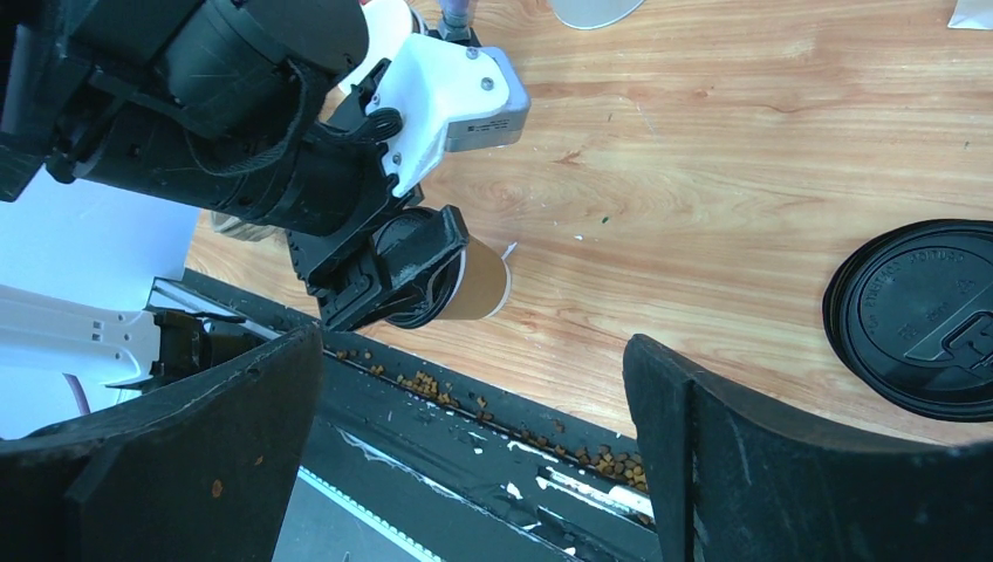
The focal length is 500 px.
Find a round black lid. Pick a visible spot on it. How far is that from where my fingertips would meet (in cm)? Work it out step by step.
Where the fingertips would meet: at (471, 339), depth ≈ 14.9 cm
Round black lid: at (908, 299), depth ≈ 24.0 cm
Forward = object depth - fingertip depth = 24.0 - 14.9 = 9.1 cm
Right of the fingertips ≈ 20.7 cm
Down from the fingertips ≈ -0.8 cm
Total distance = sqrt(forward^2 + right^2 + down^2) = sqrt(9.1^2 + 20.7^2 + (-0.8)^2) = 22.6 cm
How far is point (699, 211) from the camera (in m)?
0.363
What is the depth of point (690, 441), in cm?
9.7
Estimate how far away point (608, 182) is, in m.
0.406
